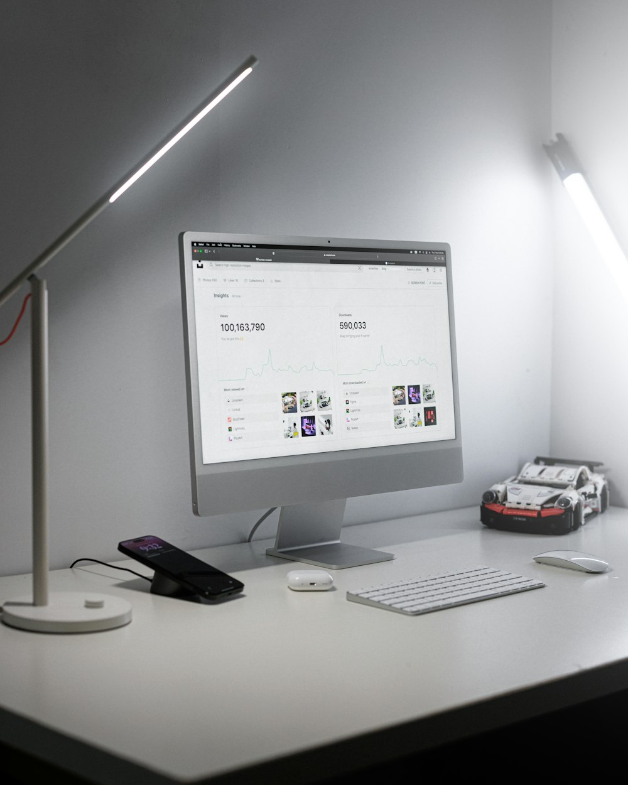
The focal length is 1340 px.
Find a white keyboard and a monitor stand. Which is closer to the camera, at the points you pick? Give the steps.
White keyboard: pixel (443, 590), depth ≈ 164.6 cm
Monitor stand: pixel (319, 537), depth ≈ 191.5 cm
Comparison: 164.6 < 191.5
Closer to the camera: white keyboard
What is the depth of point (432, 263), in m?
1.953
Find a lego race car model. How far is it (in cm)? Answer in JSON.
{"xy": [546, 498], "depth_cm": 202.8}
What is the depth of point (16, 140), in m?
1.752
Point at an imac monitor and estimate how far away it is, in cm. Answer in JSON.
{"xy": [318, 380], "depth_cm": 182.3}
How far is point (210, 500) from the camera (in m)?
1.715
